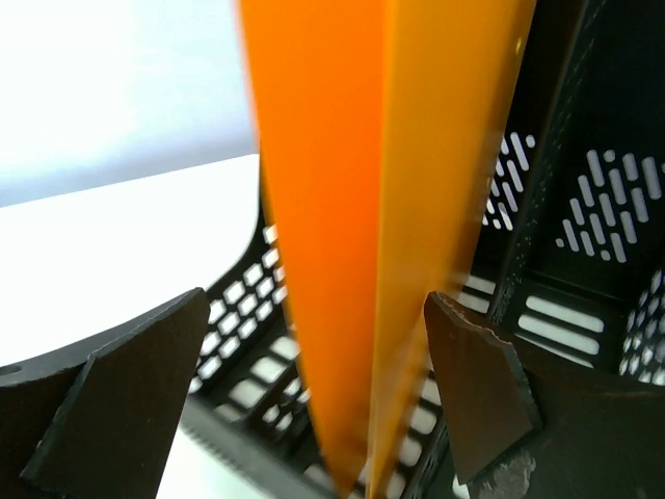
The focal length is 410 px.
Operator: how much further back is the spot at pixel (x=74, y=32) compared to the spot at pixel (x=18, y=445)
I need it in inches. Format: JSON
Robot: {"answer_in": 16.0}
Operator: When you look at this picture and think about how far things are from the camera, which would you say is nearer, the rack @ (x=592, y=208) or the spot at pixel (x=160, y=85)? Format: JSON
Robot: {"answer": "rack @ (x=592, y=208)"}
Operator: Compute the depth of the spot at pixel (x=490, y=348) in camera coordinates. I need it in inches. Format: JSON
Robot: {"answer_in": 3.6}
